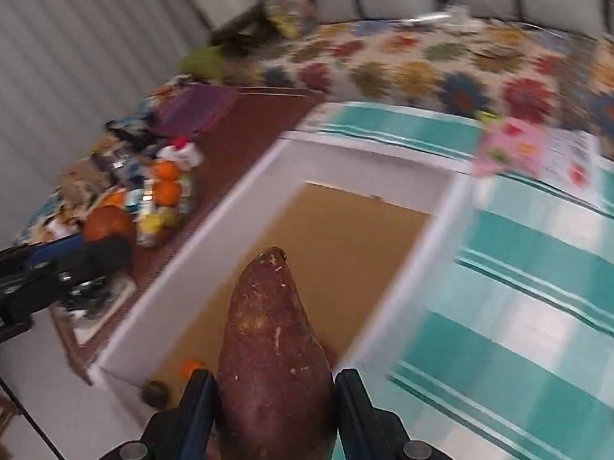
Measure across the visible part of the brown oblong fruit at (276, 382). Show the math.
Physical span ≈ 3.4 cm
Edges: (218, 382), (332, 382)
Span in pixels = 332 - 218 = 114 px
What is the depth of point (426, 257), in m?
0.362
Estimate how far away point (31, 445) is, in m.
1.676
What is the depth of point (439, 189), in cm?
44.2
